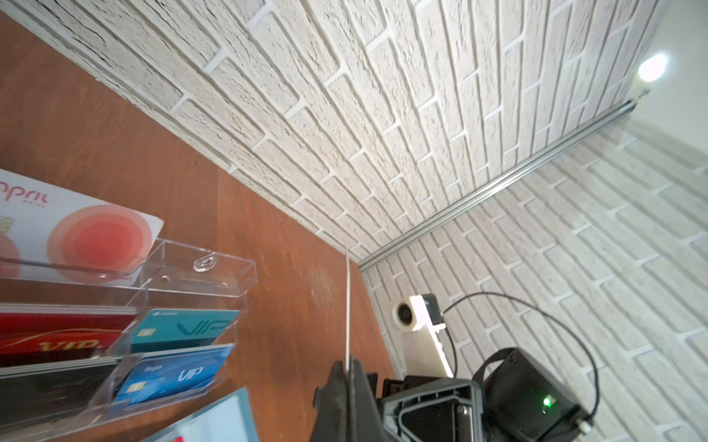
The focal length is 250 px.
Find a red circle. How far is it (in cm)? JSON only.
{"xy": [101, 238], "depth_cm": 17.3}
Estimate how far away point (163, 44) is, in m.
0.356
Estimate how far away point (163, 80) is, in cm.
38.4
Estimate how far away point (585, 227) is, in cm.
68.4
